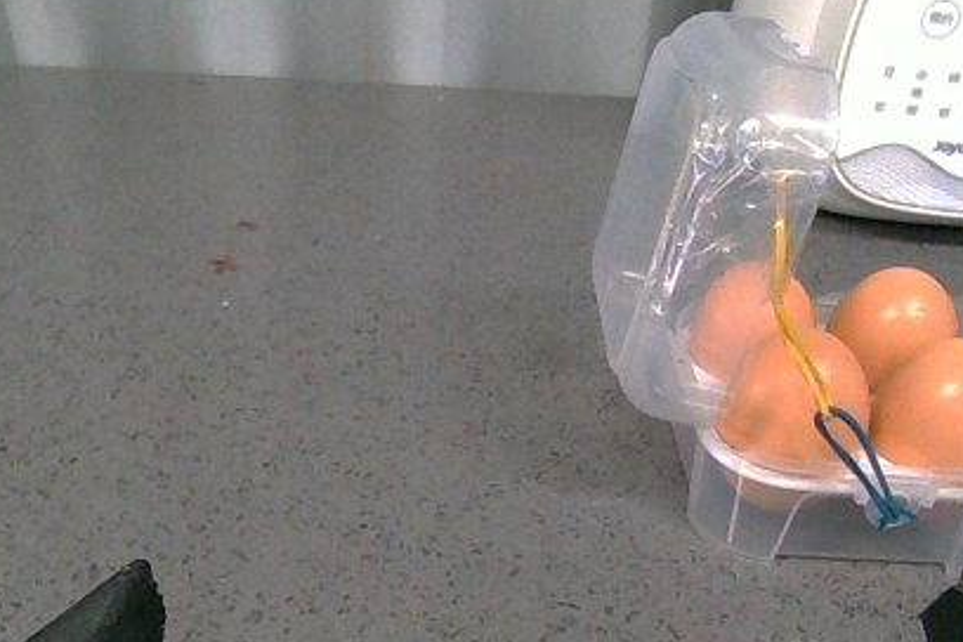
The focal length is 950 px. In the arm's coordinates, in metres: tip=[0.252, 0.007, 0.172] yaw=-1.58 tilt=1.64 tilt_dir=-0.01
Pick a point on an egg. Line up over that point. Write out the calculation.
Egg: pixel (952, 409)
Where the gripper would land: below the image
Offset right in the image ≈ 0.126 m
Offset up in the image ≈ 0.144 m
Image right, in the arm's axes = (cos(yaw), sin(yaw)) = (cos(-1.58), sin(-1.58)) = (-0.009, -1.000)
Image up, in the arm's axes = (-sin(yaw), cos(yaw)) = (1.000, -0.009)
Move = offset right · image right + offset up · image up = 0.126 · (-0.009, -1.000) + 0.144 · (1.000, -0.009) = (0.143, -0.127) m
Target = tip + move = (0.252, 0.007) + (0.143, -0.127) = (0.395, -0.120) m
Distance to move = √(0.143² + (-0.127)²) = 0.191 m
Lined up before moving (within 0.02 m)? 0.191 ≥ 0.02, so no
